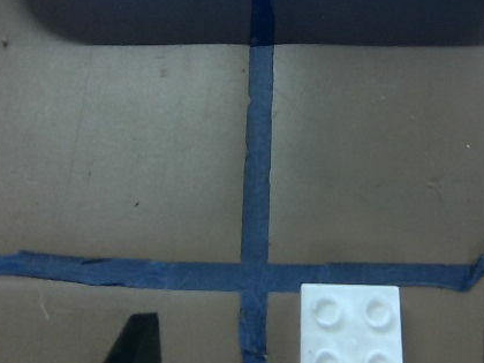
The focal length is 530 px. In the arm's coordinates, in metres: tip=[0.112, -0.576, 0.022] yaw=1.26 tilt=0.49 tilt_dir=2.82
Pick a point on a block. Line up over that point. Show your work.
Block: pixel (350, 322)
Going straight down, the gripper lands at: (318, 329)
Gap right in the picture ≈ 0.011 m
Gap up in the picture ≈ 0.001 m
Picture right, in the arm's axes = (cos(yaw), sin(yaw)) = (cos(1.26), sin(1.26)) = (0.306, 0.952)
Picture up, in the arm's axes = (-sin(yaw), cos(yaw)) = (-0.952, 0.306)
Move = gap right · picture right + gap up · picture up = 0.011 · (0.306, 0.952) + 0.001 · (-0.952, 0.306) = (0.002, 0.011) m
Target = tip + move = (0.112, -0.576) + (0.002, 0.011) = (0.114, -0.565) m
Distance to move = √(0.002² + 0.011²) = 0.011 m
Lined up before the move (within 0.02 m)? 0.011 < 0.02, so yes
